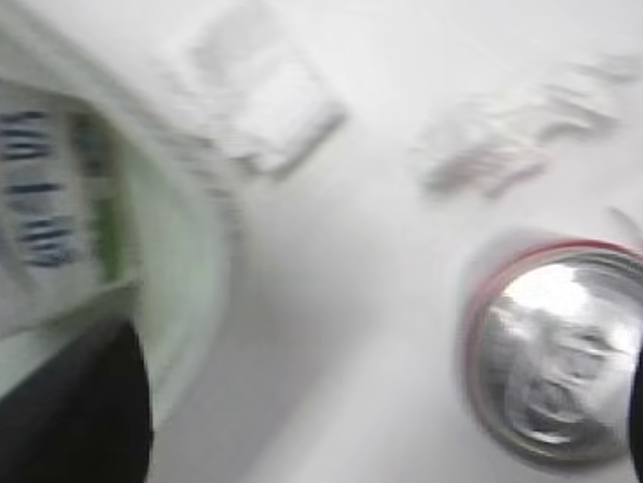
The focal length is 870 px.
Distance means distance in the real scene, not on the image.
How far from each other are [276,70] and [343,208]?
0.061 metres

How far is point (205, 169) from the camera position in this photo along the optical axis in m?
0.348

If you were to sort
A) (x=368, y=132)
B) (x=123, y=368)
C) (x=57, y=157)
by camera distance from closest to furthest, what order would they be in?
1. (x=123, y=368)
2. (x=57, y=157)
3. (x=368, y=132)

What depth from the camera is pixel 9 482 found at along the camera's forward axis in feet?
0.277

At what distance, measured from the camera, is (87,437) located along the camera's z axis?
0.102 m

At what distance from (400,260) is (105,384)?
9.47 inches

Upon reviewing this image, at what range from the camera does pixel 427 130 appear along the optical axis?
336 mm

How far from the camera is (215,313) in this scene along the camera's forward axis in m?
0.351

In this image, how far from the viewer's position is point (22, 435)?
0.297ft

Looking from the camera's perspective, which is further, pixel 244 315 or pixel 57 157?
pixel 244 315

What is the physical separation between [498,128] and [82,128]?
0.156 m

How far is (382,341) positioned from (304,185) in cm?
6.9

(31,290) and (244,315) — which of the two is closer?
(31,290)

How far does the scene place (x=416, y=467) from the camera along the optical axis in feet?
1.125

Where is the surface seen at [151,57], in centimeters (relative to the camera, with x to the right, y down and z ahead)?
(-6.6, -7.2, 34.5)

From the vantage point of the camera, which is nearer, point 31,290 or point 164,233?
point 31,290

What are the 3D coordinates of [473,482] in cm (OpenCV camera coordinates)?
(5.9, 9.3, 34.0)

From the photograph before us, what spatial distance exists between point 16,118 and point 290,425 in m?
0.153

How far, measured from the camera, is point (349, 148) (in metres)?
0.342

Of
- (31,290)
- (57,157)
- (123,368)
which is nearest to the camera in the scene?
(123,368)

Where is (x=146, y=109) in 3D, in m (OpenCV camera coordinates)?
(-0.067, -0.051, 0.341)

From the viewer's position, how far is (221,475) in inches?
13.92

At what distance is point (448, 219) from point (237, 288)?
3.46 inches
